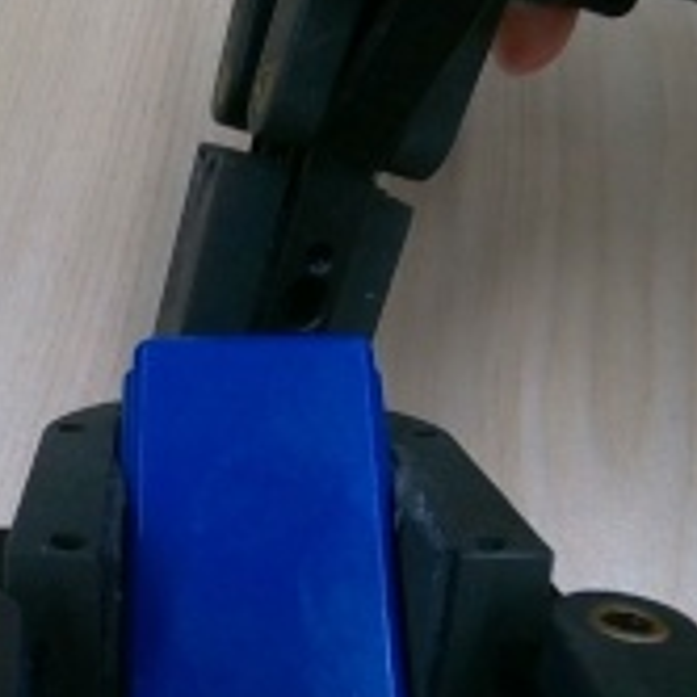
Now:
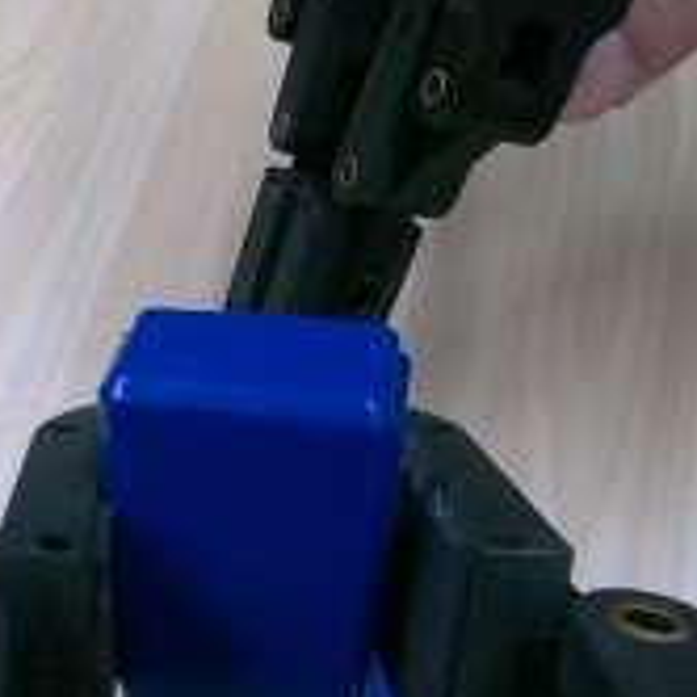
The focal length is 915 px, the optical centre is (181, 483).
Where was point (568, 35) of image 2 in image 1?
moved
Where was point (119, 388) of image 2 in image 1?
moved
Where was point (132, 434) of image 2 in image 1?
moved
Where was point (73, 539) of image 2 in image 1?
on the gripper
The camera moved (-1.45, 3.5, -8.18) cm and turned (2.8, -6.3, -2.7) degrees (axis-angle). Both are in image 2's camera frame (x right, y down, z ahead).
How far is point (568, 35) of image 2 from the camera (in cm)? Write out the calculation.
Same point in image 1: it moved, so can't triangulate
Estimated depth ≈ 12.4 cm
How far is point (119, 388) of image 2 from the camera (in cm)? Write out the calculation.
Same point in image 1: it moved, so can't triangulate
Estimated depth ≈ 7.5 cm
